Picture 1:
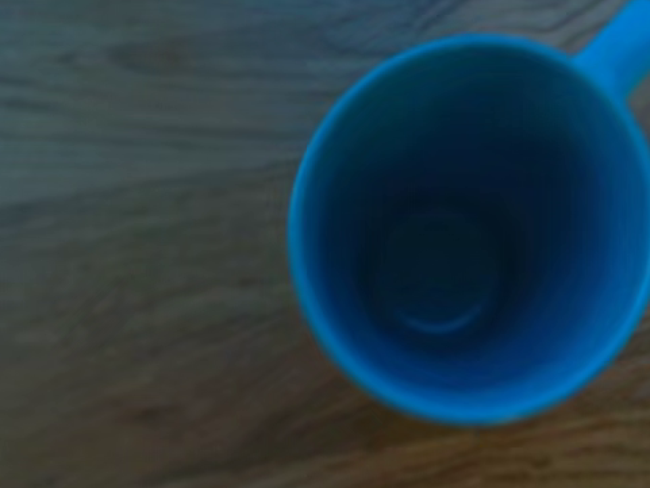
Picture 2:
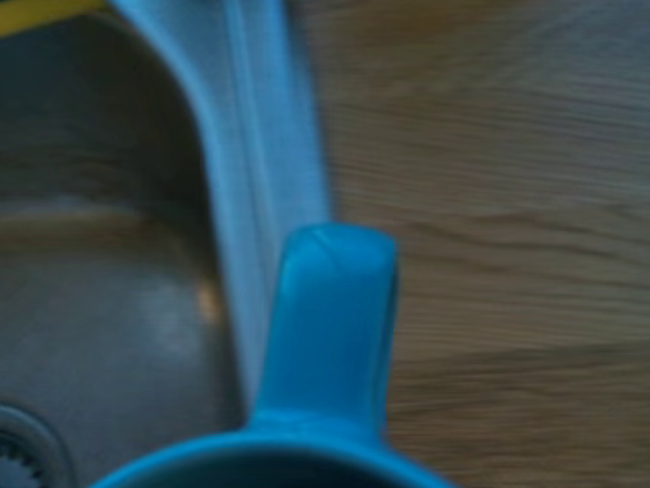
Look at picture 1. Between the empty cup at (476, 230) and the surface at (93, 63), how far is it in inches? Straight line: 6.0 inches.
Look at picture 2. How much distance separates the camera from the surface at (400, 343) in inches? Close to 11.8 inches.
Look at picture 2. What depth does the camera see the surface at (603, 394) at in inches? Maybe 11.6 inches.
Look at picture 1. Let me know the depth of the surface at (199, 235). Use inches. It's about 11.4 inches away.
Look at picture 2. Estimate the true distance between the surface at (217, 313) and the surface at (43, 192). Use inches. approx 3.1 inches
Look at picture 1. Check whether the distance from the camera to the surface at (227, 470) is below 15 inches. Yes
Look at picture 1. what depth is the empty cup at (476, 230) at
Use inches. Roughly 10.9 inches from the viewpoint.
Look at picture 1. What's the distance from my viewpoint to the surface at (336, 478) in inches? About 10.8 inches.
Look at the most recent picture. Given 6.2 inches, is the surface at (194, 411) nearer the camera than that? No
